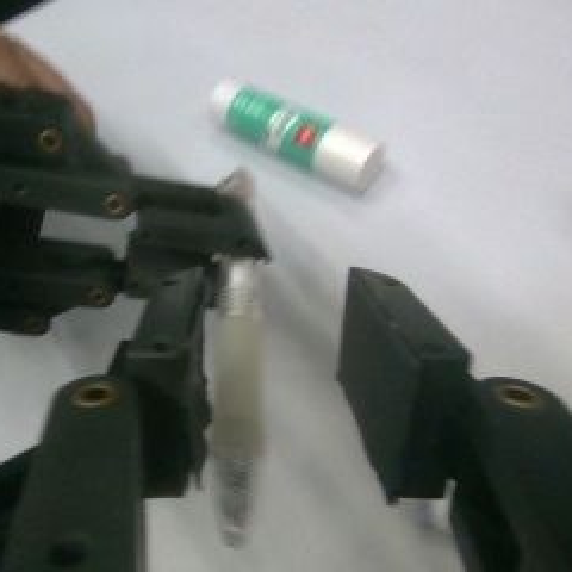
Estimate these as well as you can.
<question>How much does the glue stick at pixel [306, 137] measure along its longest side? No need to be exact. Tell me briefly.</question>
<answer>97 mm or so.</answer>
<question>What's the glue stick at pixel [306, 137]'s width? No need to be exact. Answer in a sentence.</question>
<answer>I'd say 24 mm.</answer>
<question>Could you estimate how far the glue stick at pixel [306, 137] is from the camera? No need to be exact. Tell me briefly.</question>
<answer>About 252 mm from the camera.</answer>
